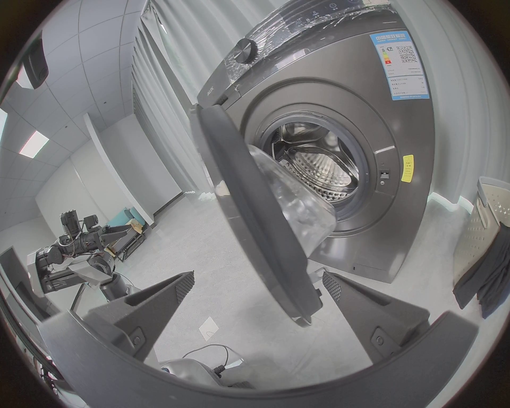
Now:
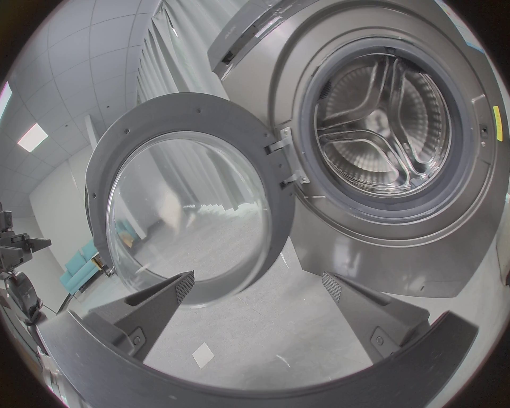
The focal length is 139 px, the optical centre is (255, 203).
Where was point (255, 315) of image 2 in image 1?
[243, 276]
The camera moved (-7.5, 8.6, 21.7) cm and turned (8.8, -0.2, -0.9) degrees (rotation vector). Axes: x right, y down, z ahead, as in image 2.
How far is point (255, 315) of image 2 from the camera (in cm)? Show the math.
Match in image 1: (243, 276)
Lens distortion: too large to triangulate
Depth by eye ≈ 43.8 cm
